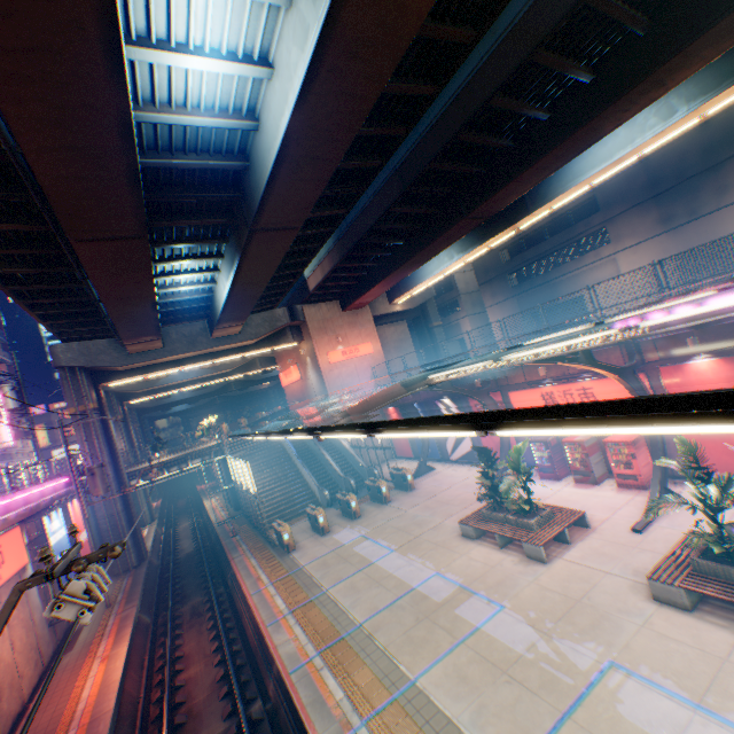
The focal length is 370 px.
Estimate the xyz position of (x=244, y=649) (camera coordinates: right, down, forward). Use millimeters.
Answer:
(-4685, 10845, 14078)

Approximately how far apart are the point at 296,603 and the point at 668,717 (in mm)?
11144

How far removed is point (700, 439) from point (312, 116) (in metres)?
16.5

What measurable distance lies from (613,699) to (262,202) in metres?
15.2

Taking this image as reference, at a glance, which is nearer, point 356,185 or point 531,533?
point 531,533

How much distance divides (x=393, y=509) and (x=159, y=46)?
795 inches

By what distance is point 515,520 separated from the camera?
1335 centimetres

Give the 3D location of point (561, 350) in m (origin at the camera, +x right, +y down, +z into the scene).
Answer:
(3.14, -0.27, 5.93)

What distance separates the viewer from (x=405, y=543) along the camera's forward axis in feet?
52.5

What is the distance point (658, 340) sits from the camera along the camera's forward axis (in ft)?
44.9

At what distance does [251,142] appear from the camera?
1138 centimetres

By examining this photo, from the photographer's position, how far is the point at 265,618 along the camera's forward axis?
44.2 feet

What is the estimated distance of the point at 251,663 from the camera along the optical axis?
13461 mm

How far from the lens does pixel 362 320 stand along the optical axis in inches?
1336

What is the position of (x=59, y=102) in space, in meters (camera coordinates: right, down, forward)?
(-5.76, -4.94, 6.86)

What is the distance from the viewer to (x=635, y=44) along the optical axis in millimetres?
11711

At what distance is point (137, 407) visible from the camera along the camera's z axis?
55.6 metres

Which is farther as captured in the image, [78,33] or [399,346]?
[399,346]

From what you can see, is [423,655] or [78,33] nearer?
[78,33]

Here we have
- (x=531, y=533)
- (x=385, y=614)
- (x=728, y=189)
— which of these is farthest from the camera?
(x=728, y=189)

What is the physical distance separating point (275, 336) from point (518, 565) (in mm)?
25295

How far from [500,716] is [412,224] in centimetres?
2120

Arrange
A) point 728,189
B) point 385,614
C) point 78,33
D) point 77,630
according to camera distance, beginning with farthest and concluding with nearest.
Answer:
1. point 728,189
2. point 77,630
3. point 385,614
4. point 78,33
